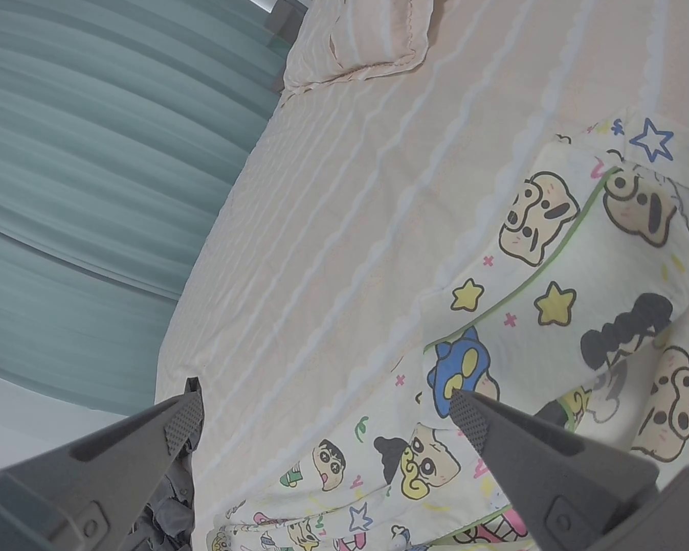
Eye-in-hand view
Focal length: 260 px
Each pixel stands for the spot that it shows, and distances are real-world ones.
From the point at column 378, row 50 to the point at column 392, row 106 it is 13.6cm.
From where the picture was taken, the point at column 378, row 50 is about 34.0cm away.
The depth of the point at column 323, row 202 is 37.1cm.
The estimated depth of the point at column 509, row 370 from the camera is 11.9cm.
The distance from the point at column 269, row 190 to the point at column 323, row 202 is 29.5cm.
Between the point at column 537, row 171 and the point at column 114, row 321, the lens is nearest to the point at column 537, row 171.
